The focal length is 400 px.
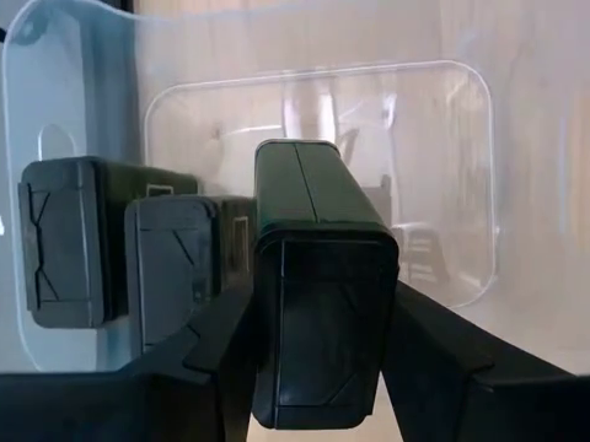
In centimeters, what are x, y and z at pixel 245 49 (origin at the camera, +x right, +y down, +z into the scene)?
(-2.6, -8.8, 20.5)

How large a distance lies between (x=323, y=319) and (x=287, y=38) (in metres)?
0.164

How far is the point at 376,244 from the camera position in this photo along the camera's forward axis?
0.081 metres

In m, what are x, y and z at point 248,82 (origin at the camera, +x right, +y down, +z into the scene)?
(-0.024, -0.071, 0.205)

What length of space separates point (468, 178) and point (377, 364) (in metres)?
0.132

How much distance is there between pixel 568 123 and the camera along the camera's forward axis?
0.186m

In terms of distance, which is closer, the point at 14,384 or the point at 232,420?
the point at 14,384

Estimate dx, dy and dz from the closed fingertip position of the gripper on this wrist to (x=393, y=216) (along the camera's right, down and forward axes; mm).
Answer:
(42, -22, 88)

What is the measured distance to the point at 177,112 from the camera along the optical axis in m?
0.210

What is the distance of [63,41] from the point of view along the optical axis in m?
0.162

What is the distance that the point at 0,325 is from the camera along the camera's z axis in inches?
46.18

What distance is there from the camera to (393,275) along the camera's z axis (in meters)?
0.084

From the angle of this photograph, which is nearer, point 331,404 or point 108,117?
point 331,404

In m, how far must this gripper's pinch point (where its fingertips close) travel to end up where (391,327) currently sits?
0.026

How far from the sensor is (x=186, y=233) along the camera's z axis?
119 millimetres

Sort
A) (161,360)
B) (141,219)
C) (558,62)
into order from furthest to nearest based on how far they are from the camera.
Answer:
1. (558,62)
2. (141,219)
3. (161,360)

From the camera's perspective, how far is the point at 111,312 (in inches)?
4.99

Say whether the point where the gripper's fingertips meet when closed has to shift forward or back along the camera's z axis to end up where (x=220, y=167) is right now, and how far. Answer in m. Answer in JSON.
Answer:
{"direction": "forward", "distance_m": 0.098}

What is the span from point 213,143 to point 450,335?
0.547ft

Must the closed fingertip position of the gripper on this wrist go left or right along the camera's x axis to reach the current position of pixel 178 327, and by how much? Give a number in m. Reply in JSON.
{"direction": "left", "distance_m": 0.042}

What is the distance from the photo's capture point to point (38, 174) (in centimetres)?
12.7

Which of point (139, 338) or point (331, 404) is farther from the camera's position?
point (139, 338)

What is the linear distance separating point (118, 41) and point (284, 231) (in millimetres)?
178

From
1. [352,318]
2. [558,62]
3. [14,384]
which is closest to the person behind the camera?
[14,384]

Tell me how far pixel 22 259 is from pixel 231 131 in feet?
0.370

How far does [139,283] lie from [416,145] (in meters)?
0.141

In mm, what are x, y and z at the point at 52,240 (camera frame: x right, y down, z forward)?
(-79, 6, 126)
